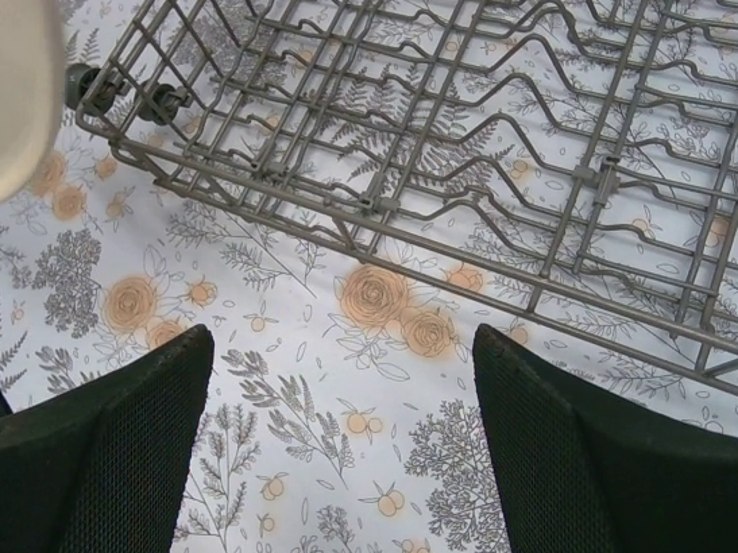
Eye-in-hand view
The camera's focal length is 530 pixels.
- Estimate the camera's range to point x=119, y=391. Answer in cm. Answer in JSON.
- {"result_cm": 9.3}
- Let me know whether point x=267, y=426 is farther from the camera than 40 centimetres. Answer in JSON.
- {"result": false}
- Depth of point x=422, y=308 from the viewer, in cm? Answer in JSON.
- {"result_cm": 32.4}
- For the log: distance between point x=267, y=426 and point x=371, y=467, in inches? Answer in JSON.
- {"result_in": 2.6}
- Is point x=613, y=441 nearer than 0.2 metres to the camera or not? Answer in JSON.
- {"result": true}
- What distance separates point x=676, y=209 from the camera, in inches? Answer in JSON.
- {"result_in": 12.3}
